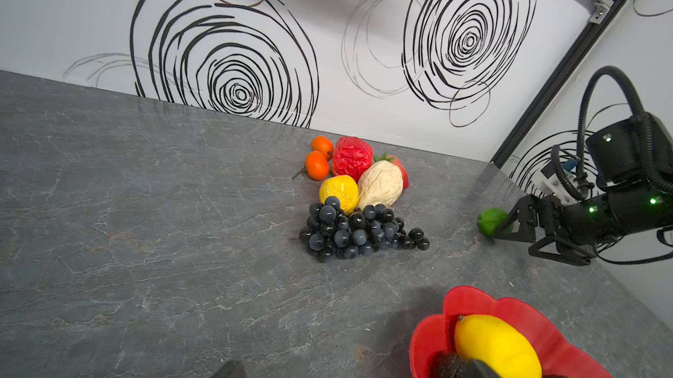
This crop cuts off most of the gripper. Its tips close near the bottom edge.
How far left or right should I steer the arm to line up with the red flower-shaped fruit bowl located at (562, 359)?

Right 22.9 cm

The yellow lemon located at (487, 339) on the left side of the tool? Answer yes or no.

No

Given the gripper's current pointing direction, how far ahead of the fingertips is the red flower-shaped fruit bowl located at (562, 359)?

Approximately 13.8 cm

